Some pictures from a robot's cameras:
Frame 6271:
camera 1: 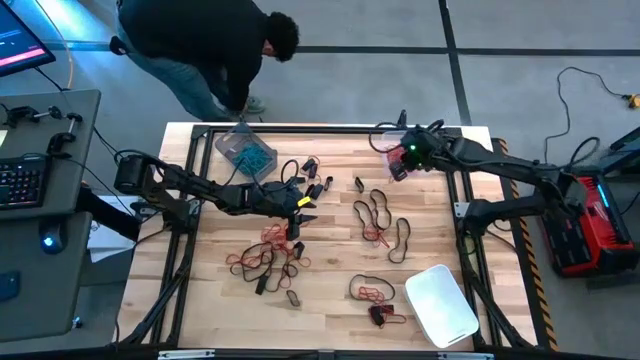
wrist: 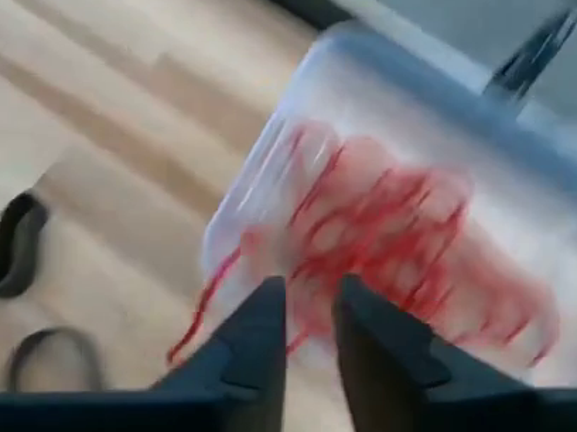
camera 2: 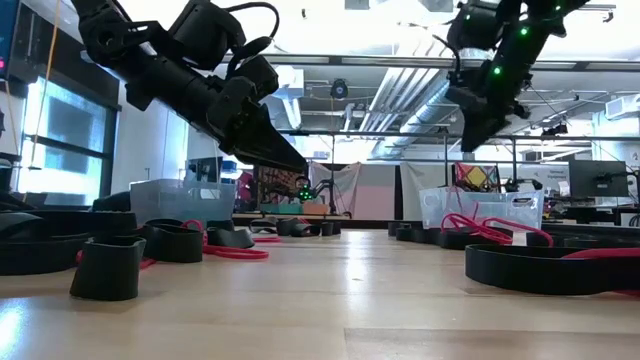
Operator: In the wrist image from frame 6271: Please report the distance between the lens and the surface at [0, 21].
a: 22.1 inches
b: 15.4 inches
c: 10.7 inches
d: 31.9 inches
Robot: c
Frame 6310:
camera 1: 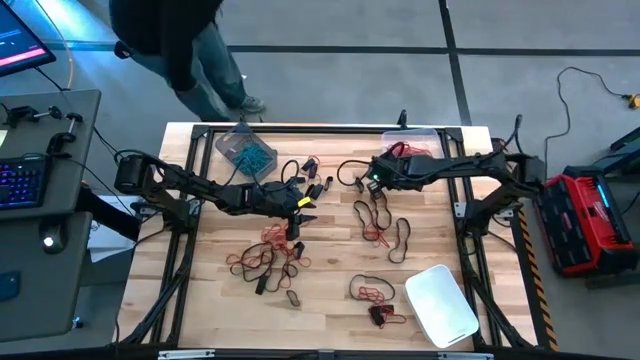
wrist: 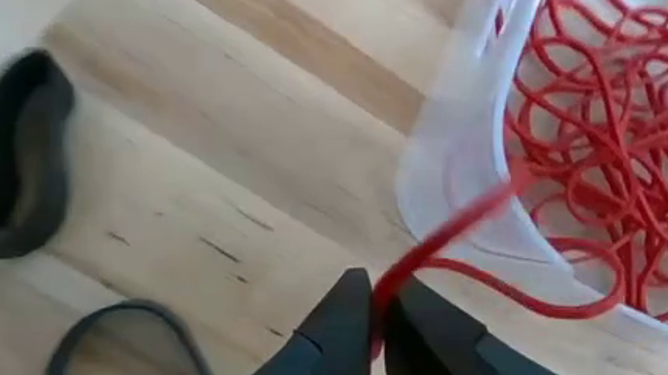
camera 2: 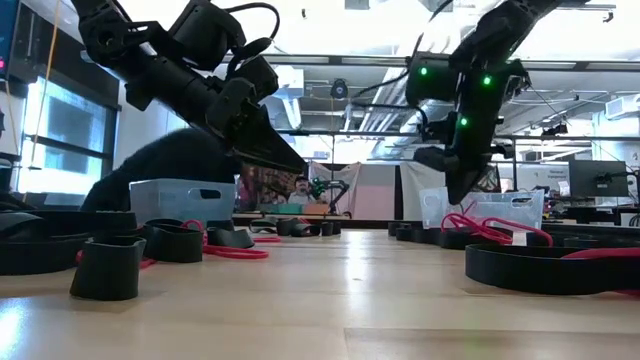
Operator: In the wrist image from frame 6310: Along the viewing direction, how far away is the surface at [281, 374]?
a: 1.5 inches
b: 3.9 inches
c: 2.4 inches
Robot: c
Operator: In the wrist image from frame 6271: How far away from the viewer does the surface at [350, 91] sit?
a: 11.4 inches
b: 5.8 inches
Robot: a
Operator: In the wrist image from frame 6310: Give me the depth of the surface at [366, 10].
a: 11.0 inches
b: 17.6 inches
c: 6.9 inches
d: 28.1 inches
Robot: c
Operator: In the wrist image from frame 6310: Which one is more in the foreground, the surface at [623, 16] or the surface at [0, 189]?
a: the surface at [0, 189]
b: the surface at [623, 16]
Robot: a
